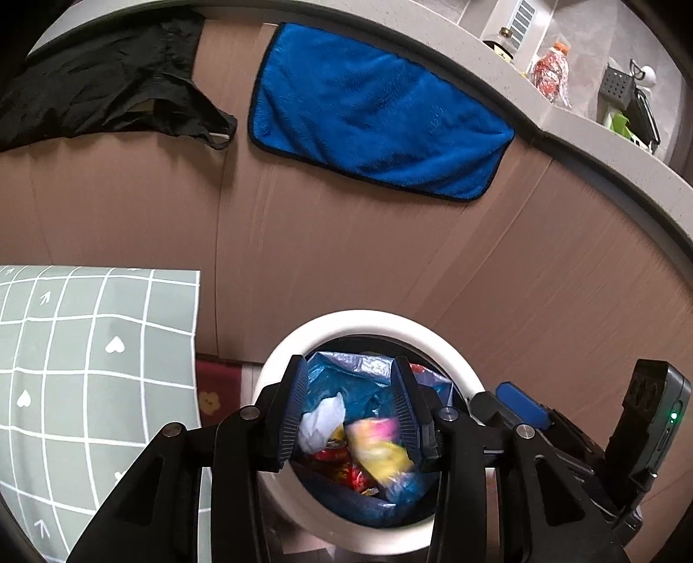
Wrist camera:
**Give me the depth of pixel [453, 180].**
Somewhere near 34.1 centimetres.

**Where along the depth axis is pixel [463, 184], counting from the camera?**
34.9 centimetres, roughly.

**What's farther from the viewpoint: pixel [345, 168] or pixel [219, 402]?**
The more distant is pixel [219, 402].

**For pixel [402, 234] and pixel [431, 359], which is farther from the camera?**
Farther: pixel [402, 234]

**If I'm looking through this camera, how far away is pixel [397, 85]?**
24.0 centimetres, roughly.

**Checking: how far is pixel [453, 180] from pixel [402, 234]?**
Approximately 12.0 centimetres.

